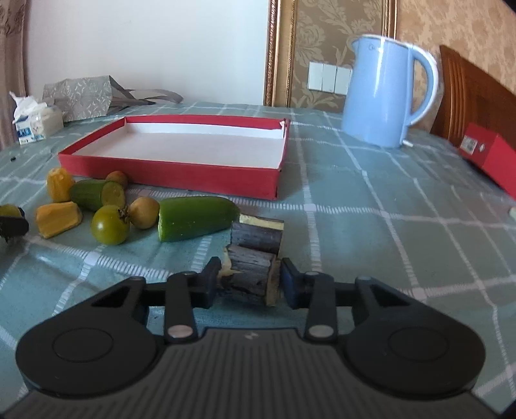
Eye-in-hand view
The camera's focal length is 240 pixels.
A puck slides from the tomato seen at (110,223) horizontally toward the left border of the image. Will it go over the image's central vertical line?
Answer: no
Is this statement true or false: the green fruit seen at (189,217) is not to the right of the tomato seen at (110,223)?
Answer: false
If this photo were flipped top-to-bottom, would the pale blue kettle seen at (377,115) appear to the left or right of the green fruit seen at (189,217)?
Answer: right
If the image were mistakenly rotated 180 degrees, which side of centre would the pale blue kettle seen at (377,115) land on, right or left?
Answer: left
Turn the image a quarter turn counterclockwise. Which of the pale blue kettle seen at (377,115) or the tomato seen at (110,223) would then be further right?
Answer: the tomato
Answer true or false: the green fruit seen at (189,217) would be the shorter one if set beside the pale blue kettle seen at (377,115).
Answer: true
